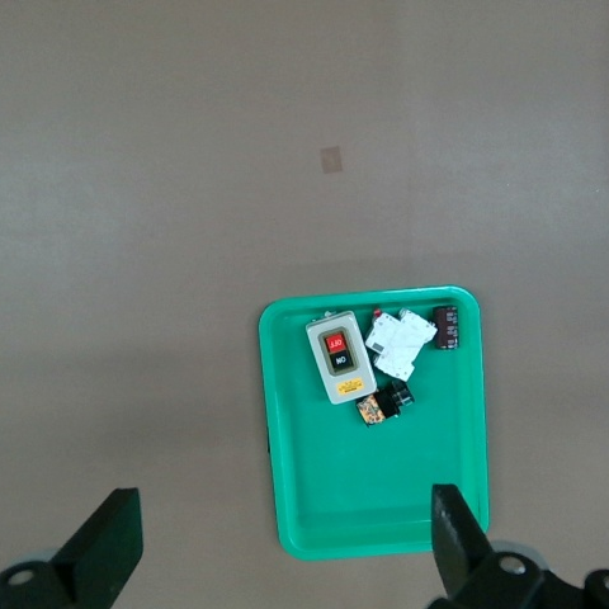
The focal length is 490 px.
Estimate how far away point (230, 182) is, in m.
0.592
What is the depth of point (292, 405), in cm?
62.0
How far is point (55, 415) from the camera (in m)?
0.626
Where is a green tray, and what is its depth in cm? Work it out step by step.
Location: (354, 482)
Edges: (367, 291), (387, 552)
Size in the image = sqrt((387 - 367)**2 + (552 - 291)**2) = 262 px
True size ~ 33.1 cm
Depth = focal length * true size / size in the image = 490 * 33.1 / 262 = 61.9 cm
